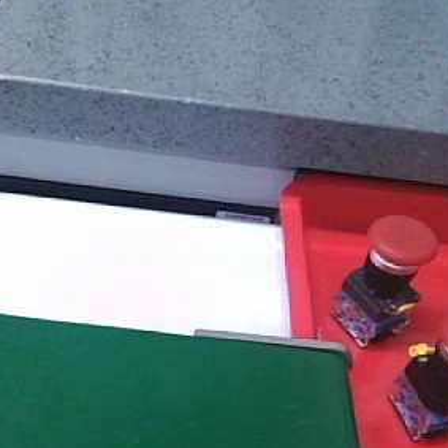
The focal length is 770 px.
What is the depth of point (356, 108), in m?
0.487
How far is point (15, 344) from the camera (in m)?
0.376
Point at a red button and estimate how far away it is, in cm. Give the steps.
Location: (404, 242)
Opposite edges: (371, 241), (437, 241)
Apparent span = 437 − 371 = 66 px
Physical span ≈ 3.6 cm
Distance = focal length × physical span ÷ apparent span = 770 × 3.6 ÷ 66 = 42.0 cm
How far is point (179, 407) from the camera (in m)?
0.359
